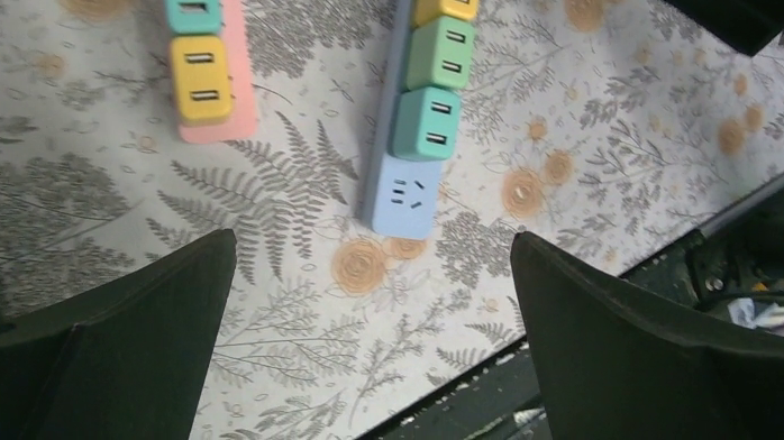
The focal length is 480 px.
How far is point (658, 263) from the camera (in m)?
0.446
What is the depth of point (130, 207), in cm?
28.7
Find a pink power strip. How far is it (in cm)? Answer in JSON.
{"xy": [234, 25], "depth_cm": 28.0}
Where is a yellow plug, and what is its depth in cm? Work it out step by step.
Position in the image: (198, 52)
Opposite edges: (195, 36), (207, 125)
Size in pixels = √((207 - 195)² + (125 - 36)²) = 90 px
Physical size ≈ 4.3 cm
Depth = focal length · physical size / size in pixels = 480 · 4.3 / 90 = 22.9 cm
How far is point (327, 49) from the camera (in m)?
0.329
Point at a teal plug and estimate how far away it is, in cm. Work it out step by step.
Position in the image: (429, 106)
Opposite edges: (421, 161), (432, 87)
Size in pixels = √((432 - 421)² + (161 - 87)²) = 75 px
Physical size ≈ 4.2 cm
Depth = focal length · physical size / size in pixels = 480 · 4.2 / 75 = 26.9 cm
